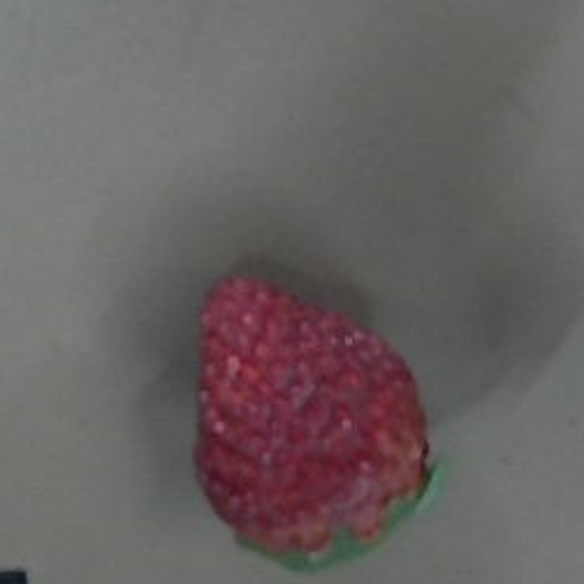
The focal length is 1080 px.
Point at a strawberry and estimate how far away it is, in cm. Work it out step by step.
Pixel: (309, 453)
Edge pixels: (310, 567), (323, 310)
Size in pixels = sqrt((323 - 310)^2 + (567 - 310)^2) = 257 px
Real size ≈ 3.2 cm
Distance from the camera = focal length * real size / size in pixels = 1080 * 3.2 / 257 = 13.4 cm
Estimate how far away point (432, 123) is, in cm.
13.6
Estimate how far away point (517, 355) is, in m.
0.15
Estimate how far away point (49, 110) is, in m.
0.14
